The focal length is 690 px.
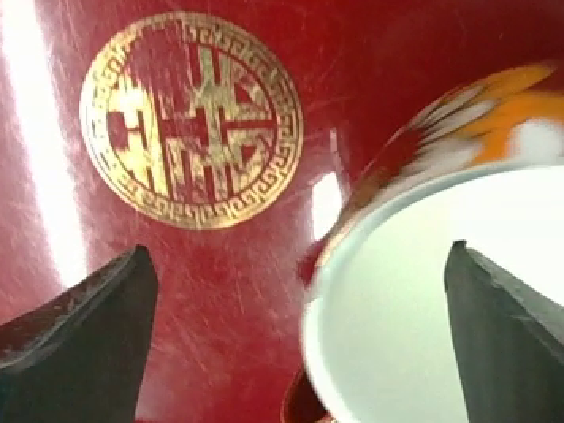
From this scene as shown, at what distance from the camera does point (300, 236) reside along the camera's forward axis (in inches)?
9.01

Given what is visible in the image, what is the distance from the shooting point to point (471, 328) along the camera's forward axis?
0.127m

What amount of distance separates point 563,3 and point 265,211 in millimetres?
110

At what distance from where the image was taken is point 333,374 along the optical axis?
0.481ft

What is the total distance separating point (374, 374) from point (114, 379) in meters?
0.061

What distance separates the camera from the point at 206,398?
0.261 m

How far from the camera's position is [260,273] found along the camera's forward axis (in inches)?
9.29

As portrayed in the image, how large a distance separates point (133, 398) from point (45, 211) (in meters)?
0.119

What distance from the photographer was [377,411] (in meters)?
0.152

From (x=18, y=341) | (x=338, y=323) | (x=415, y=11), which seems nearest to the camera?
(x=18, y=341)

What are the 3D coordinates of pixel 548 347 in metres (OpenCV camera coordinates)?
(0.035, 0.018, 0.088)

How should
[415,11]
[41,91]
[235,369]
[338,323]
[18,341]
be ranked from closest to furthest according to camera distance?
[18,341]
[338,323]
[415,11]
[41,91]
[235,369]

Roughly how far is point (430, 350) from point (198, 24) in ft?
0.373

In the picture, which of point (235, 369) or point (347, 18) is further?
point (235, 369)

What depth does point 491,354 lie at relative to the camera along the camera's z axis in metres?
0.113

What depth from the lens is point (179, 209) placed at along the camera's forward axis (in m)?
0.229

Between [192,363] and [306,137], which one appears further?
[192,363]

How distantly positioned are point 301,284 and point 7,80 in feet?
0.381

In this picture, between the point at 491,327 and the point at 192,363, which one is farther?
the point at 192,363

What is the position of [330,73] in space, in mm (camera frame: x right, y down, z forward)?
(15, -42, 204)

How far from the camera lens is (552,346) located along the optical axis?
89mm

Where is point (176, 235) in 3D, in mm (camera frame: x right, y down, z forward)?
(-35, 8, 233)

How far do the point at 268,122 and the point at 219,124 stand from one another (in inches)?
0.61
